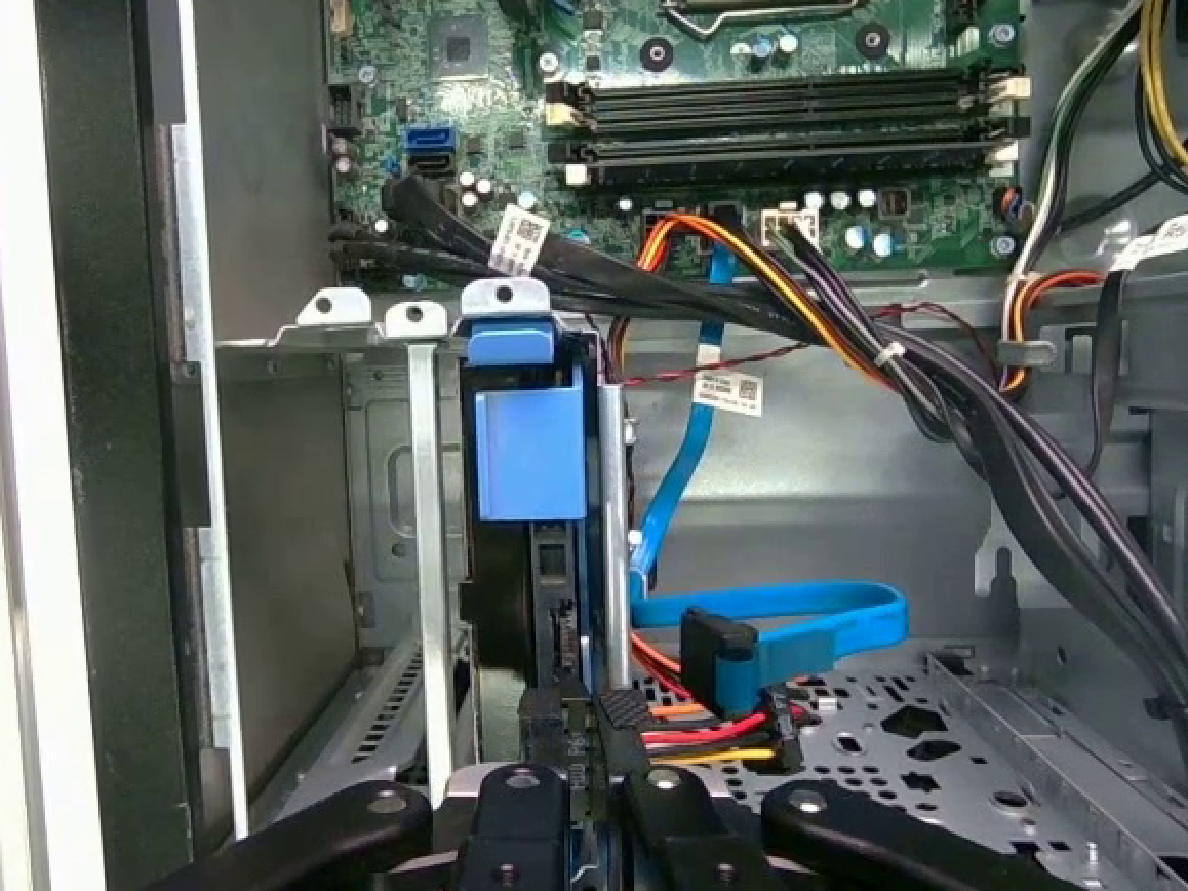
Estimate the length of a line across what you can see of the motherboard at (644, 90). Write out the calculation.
True span ≈ 23.9 cm
Edge pixels: (331, 90), (1026, 90)
Span in pixels = 1026 − 331 = 695 px
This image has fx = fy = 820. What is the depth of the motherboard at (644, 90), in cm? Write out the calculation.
Depth = focal length × true span / span in pixels = 820 × 23.9 / 695 = 28.2 cm
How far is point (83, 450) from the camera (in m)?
0.15
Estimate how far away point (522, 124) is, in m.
0.30
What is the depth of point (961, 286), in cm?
29.5
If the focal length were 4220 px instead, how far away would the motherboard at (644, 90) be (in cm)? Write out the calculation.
Depth = focal length × true span / span in pixels = 4220 × 23.9 / 695 = 145.1 cm
